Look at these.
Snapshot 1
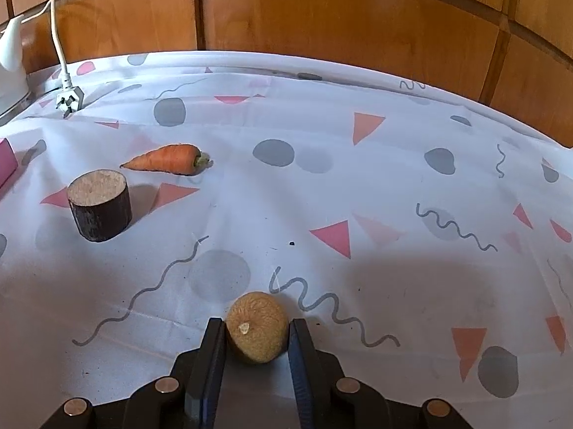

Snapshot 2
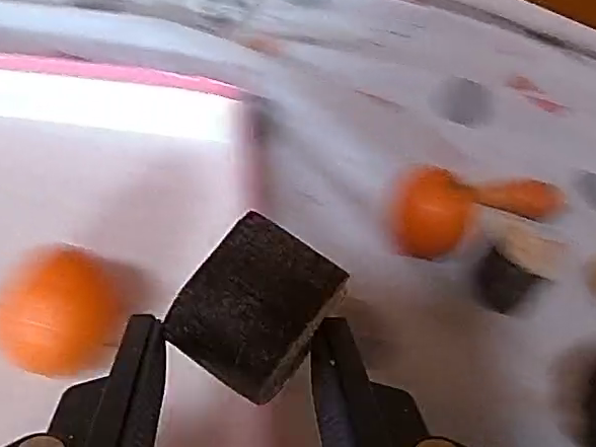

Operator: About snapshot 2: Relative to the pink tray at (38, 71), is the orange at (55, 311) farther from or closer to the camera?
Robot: Closer
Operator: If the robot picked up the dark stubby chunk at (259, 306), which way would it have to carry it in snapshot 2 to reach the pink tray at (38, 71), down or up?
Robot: Up
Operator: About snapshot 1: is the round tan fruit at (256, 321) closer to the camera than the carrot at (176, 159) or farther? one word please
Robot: Closer
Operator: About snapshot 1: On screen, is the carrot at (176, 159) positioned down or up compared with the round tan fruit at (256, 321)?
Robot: Up
